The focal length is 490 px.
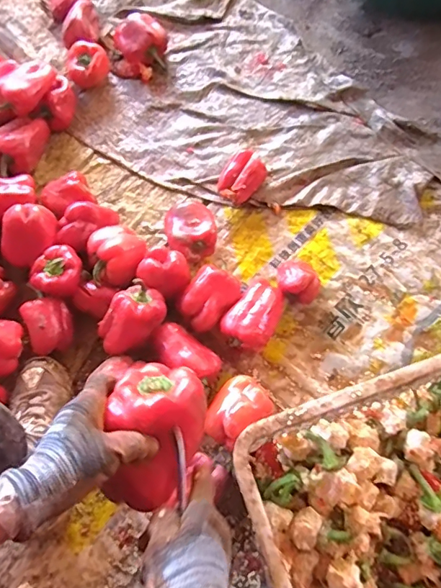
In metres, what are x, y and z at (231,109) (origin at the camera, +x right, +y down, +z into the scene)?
(0.025, -0.409, 1.071)

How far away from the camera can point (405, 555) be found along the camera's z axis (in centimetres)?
64.0

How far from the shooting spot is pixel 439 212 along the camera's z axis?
972 millimetres

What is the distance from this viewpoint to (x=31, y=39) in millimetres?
1120

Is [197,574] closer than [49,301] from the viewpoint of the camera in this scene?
Yes

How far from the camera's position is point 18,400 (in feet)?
2.567

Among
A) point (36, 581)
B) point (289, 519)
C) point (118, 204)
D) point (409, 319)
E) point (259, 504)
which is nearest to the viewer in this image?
point (259, 504)

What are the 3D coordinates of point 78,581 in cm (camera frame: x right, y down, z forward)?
(-20.7, 41.9, 74.3)

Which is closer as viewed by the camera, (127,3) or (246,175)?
(246,175)

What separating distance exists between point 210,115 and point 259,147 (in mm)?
136

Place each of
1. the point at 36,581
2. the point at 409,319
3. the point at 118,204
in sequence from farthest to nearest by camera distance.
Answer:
the point at 118,204
the point at 409,319
the point at 36,581

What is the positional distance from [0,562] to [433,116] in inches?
46.27

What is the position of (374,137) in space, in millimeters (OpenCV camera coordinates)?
(331, -337, 1037)

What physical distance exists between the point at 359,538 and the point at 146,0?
125.0 centimetres

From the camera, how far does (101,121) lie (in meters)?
1.058

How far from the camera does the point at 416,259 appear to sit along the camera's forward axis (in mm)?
934

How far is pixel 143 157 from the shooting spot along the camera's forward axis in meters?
1.018

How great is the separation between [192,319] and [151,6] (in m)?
0.830

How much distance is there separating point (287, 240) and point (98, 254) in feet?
1.178

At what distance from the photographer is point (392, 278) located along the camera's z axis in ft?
3.026

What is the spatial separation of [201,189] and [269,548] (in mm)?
678

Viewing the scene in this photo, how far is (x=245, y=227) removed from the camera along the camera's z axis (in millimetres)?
960

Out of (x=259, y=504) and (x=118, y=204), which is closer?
(x=259, y=504)
